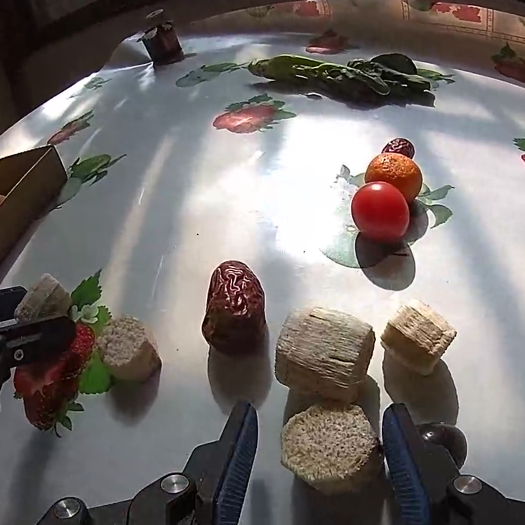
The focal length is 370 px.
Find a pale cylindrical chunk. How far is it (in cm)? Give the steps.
Pixel: (324, 349)
Edge pixels: (278, 340), (368, 364)
Size in the image = sqrt((368 - 278)**2 + (364 - 340)**2) = 93 px
Physical size ~ 3.2 cm
Depth = focal length * physical size / size in the image = 370 * 3.2 / 93 = 12.7 cm
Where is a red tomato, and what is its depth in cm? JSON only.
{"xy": [378, 209], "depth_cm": 17.3}
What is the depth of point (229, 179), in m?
0.232
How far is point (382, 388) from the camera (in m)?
0.144
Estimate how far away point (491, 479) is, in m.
0.118
